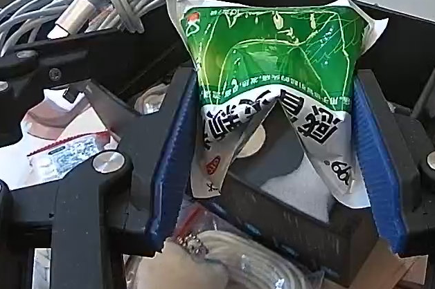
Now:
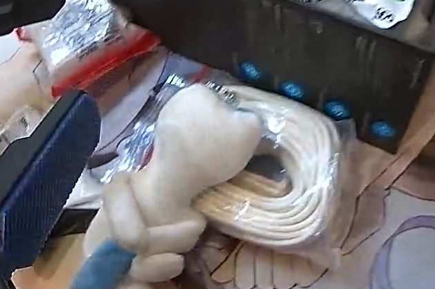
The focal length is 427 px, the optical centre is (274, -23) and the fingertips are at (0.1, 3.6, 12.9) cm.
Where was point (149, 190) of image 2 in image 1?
out of view
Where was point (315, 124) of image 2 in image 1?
[278, 272]
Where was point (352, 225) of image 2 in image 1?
out of view
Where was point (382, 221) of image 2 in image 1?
out of view
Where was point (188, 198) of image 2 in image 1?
out of view
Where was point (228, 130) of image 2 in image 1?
[197, 278]
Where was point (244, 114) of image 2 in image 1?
[211, 264]
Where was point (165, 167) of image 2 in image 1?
out of view
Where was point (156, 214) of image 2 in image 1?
out of view
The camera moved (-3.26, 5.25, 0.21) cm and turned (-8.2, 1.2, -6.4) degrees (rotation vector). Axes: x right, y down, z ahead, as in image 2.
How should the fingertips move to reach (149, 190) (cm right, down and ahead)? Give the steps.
Same point in image 1: out of view, so can't triangulate
Depth by eye ≈ 13.2 cm
Right of the camera ≈ -4.4 cm
Down from the camera ≈ 7.5 cm
From the fingertips = (right, down, depth) - fingertips = (-4.4, 7.5, 13.2) - (0.1, 3.6, 12.9) = (-4.5, 3.9, 0.3) cm
Is that point where the fingertips would close? no
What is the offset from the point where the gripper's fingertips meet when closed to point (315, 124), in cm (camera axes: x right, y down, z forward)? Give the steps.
Same point in image 1: (278, 272)
Lens distortion: too large to triangulate
Depth by eye ≈ 16.4 cm
Right of the camera ≈ 1.6 cm
Down from the camera ≈ 5.9 cm
From the fingertips = (right, down, depth) - fingertips = (1.6, 5.9, 16.4) - (0.1, 3.6, 12.9) = (1.5, 2.3, 3.5) cm
Is that point where the fingertips would close? no
